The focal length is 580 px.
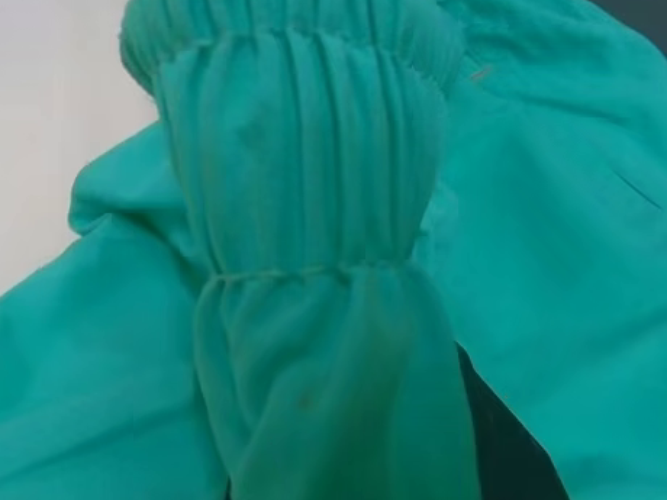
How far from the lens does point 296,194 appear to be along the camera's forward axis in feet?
0.211

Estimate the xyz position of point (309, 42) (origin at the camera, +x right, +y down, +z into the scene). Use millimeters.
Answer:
(-3, -24, 68)

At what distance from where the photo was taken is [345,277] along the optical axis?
0.198 feet

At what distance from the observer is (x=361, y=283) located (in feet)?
0.205

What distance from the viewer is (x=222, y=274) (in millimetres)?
72

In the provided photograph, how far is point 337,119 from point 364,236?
0.014 metres

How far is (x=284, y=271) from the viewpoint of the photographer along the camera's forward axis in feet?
0.205

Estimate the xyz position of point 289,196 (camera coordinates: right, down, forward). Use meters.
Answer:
(-0.005, -0.006, 0.064)

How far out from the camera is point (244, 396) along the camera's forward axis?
6.7 centimetres

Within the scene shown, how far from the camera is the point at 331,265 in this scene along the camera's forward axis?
2.49 inches

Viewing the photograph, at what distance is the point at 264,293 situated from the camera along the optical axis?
63 millimetres

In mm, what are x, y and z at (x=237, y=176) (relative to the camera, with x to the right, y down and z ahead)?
(-11, -8, 66)

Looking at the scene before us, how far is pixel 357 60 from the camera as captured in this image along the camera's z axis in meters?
0.071
